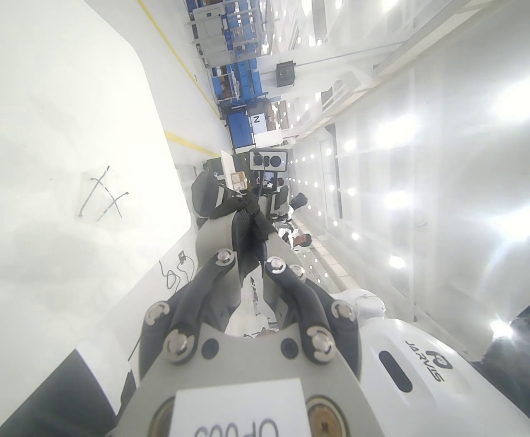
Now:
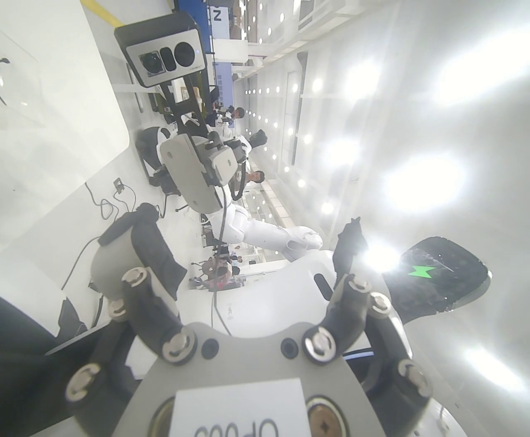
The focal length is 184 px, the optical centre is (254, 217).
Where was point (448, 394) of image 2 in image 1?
out of view
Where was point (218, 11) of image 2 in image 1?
[257, 117]
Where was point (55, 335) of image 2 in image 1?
[116, 412]
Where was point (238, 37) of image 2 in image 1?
[273, 128]
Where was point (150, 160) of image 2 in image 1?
hidden
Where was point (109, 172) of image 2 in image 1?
[176, 248]
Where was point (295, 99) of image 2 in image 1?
[330, 160]
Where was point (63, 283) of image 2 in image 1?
[130, 355]
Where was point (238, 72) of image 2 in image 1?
hidden
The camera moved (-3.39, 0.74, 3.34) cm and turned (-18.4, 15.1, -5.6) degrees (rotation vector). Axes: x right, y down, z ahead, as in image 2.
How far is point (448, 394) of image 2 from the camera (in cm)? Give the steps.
Same point in image 1: out of view, so can't triangulate
Depth by eye ≈ 353.6 cm
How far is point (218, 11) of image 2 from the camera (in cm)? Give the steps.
Same point in image 1: (257, 117)
Lens distortion: small
Corrected for the turn = (257, 117) rotated by (18.4, -15.1, 5.6) degrees = (217, 14)
Shift in y = 14 − 11 = 3 px, too small to triangulate
Depth by eye ≈ 481.6 cm
